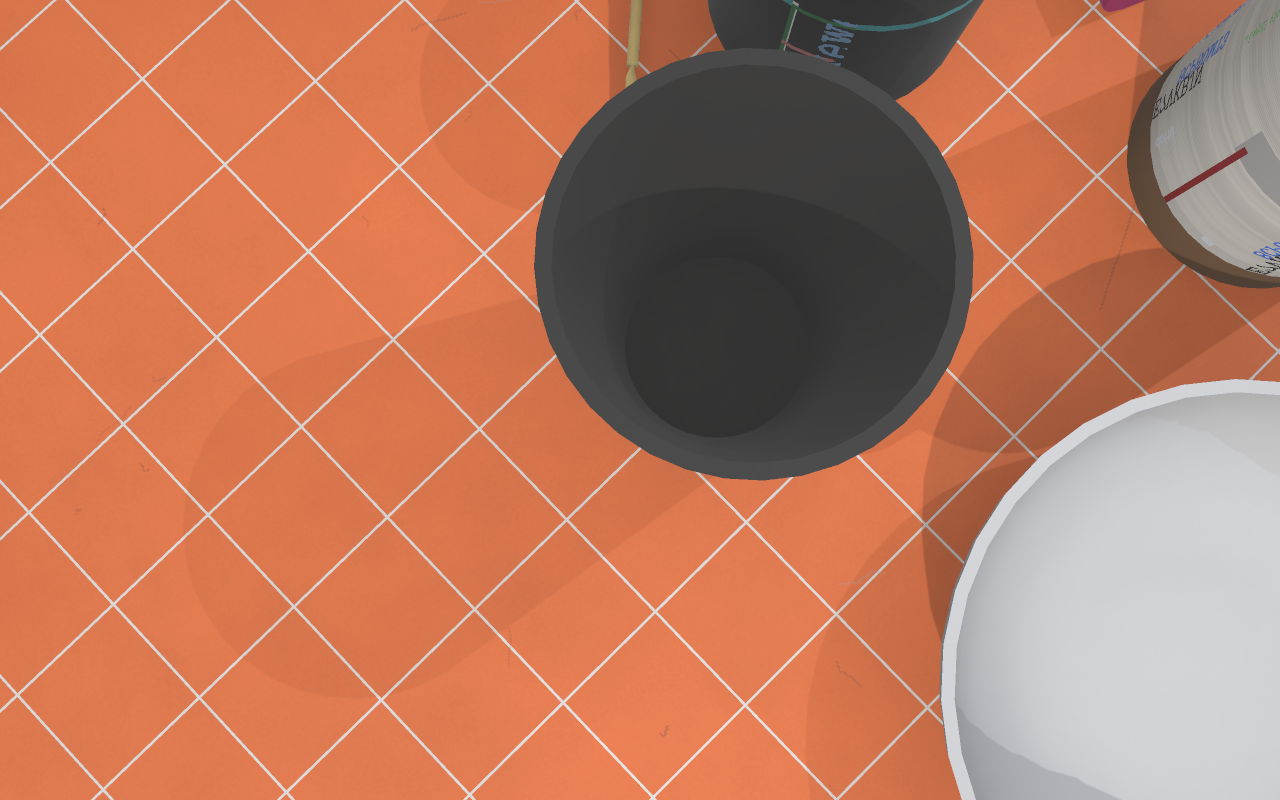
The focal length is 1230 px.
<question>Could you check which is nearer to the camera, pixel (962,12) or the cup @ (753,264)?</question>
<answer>pixel (962,12)</answer>
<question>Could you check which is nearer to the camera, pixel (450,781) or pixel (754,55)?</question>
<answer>pixel (754,55)</answer>
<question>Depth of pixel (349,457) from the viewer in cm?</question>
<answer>about 31.4cm</answer>
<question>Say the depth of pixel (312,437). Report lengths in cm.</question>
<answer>about 31.5cm</answer>
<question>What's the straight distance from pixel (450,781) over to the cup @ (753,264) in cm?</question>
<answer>about 15.1cm</answer>
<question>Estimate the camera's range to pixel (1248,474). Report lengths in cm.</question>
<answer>about 30.2cm</answer>
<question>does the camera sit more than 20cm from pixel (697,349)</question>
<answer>yes</answer>
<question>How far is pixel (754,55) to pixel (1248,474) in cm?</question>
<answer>about 17.6cm</answer>
